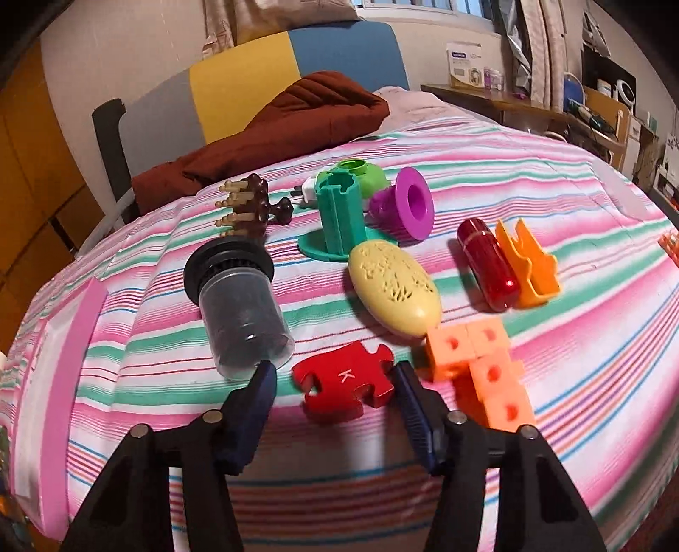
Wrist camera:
Between the purple cup at pixel (403, 204) and the black lid at pixel (226, 256), the one that comes first in depth is the black lid.
Measured from the camera, the closer of the teal post at pixel (339, 216) and the orange bracket at pixel (526, 267) is the orange bracket.
From the purple cup at pixel (403, 204) to the point at (506, 346) it is 0.117m.
In camera coordinates, the red cylinder at pixel (488, 267) has a depth of 0.137m.
Looking through the camera, the brown spiked brush at pixel (250, 208) is about 0.194m away.
Out of the point at (316, 496) and the point at (238, 379), closest to the camera is the point at (316, 496).
Along the camera's viewing axis, the point at (436, 241) is 0.189m out.
